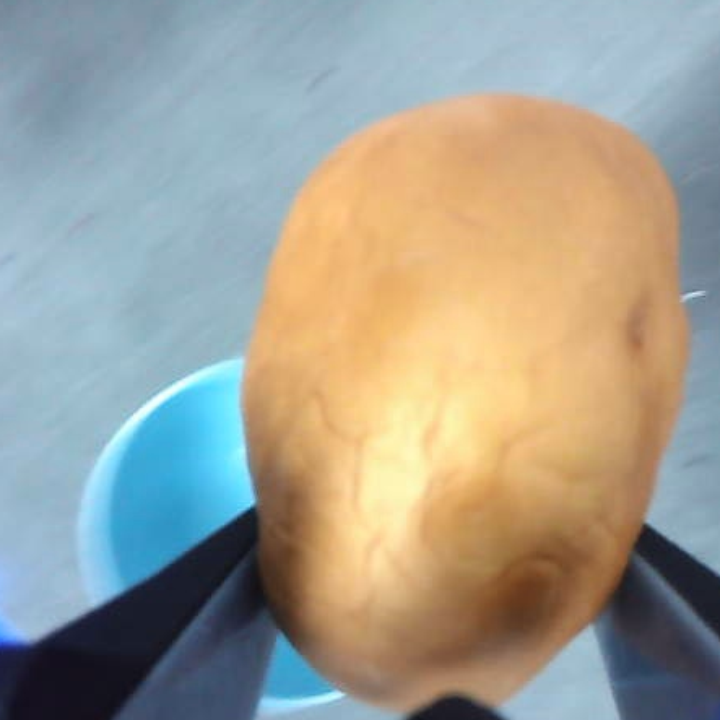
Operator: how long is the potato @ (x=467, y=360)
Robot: 8.2 cm
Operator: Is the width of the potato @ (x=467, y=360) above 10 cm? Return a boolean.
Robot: False
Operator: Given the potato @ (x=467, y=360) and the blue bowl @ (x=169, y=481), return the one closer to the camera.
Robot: The potato
